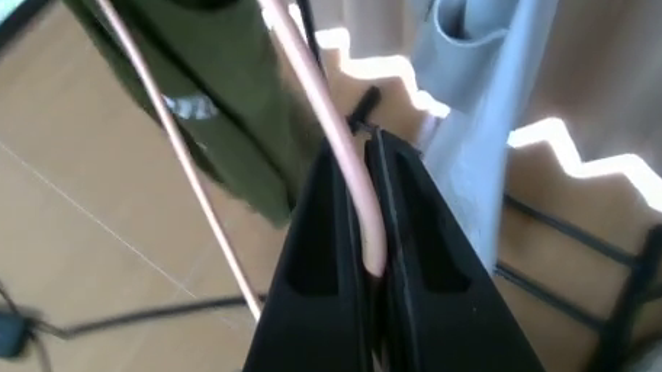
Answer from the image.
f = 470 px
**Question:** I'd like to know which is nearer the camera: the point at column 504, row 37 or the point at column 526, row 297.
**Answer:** point at column 504, row 37

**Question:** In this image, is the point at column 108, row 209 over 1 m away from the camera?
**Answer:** Yes.

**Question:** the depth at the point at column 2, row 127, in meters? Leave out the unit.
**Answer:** 1.43

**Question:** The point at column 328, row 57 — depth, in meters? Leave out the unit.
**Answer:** 1.26

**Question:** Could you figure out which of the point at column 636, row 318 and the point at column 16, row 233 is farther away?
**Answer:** point at column 16, row 233

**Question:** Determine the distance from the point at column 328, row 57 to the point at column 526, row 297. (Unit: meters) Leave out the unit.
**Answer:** 0.76

